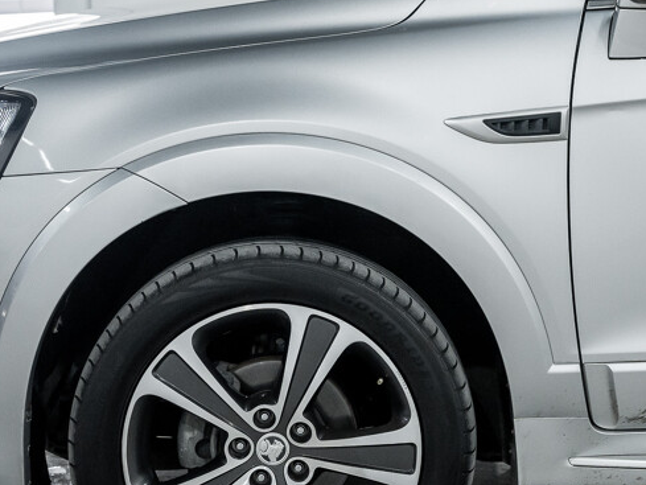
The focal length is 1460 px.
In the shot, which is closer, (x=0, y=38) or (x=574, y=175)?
(x=574, y=175)

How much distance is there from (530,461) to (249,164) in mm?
710

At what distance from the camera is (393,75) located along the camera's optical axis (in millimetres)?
2459

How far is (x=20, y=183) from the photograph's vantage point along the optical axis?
2.53 meters

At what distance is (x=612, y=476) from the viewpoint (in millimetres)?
2500

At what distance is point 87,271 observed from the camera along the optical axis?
2.65 m

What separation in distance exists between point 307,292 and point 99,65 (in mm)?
542

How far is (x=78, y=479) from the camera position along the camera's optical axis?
8.57 ft

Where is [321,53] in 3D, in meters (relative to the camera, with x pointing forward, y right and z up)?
(2.49, 0.00, 0.32)

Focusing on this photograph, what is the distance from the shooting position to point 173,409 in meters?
2.74

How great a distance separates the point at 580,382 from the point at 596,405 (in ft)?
0.17

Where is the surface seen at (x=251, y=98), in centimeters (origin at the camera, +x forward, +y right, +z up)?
(248, -12, 24)

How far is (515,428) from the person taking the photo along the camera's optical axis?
253cm

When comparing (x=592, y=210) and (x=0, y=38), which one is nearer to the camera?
(x=592, y=210)

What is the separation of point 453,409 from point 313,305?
0.30 m

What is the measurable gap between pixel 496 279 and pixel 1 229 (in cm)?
84

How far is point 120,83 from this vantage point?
100 inches

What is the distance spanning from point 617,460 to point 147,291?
86cm

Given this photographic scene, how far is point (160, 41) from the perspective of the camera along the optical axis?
8.54 feet

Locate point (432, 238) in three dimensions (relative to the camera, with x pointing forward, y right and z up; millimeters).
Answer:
(2456, 185, 7)
